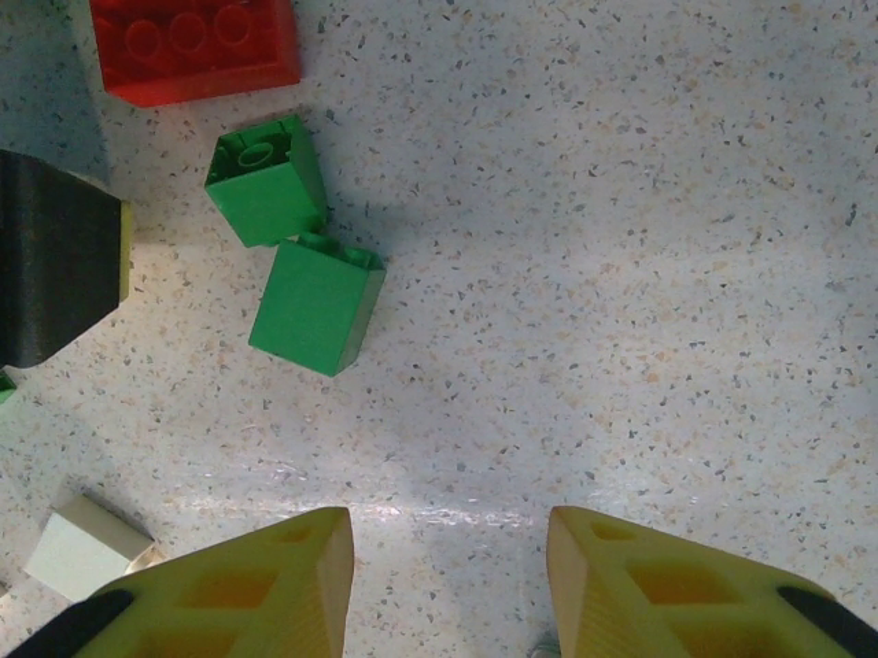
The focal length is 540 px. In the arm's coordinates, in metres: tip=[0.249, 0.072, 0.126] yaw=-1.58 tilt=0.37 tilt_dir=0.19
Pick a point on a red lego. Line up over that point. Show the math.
Red lego: at (166, 51)
Where the gripper would land: (471, 394)
Offset right in the image ≈ -0.101 m
Offset up in the image ≈ 0.123 m
Image right, in the arm's axes = (cos(yaw), sin(yaw)) = (cos(-1.58), sin(-1.58)) = (-0.009, -1.000)
Image up, in the arm's axes = (-sin(yaw), cos(yaw)) = (1.000, -0.009)
Move = offset right × image right + offset up × image up = -0.101 × (-0.009, -1.000) + 0.123 × (1.000, -0.009) = (0.124, 0.100) m
Target = tip + move = (0.249, 0.072) + (0.124, 0.100) = (0.373, 0.172) m
Distance to move = √(0.124² + 0.100²) = 0.159 m
Already lined up (within 0.02 m)? 0.159 ≥ 0.02, so no
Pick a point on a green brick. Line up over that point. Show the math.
Green brick: at (324, 284)
Where the gripper would land: (471, 394)
Offset right in the image ≈ -0.046 m
Offset up in the image ≈ 0.044 m
Image right, in the arm's axes = (cos(yaw), sin(yaw)) = (cos(-1.58), sin(-1.58)) = (-0.009, -1.000)
Image up, in the arm's axes = (-sin(yaw), cos(yaw)) = (1.000, -0.009)
Move = offset right × image right + offset up × image up = -0.046 × (-0.009, -1.000) + 0.044 × (1.000, -0.009) = (0.044, 0.046) m
Target = tip + move = (0.249, 0.072) + (0.044, 0.046) = (0.293, 0.118) m
Distance to move = √(0.044² + 0.046²) = 0.064 m
Already lined up (within 0.02 m)? 0.064 ≥ 0.02, so no
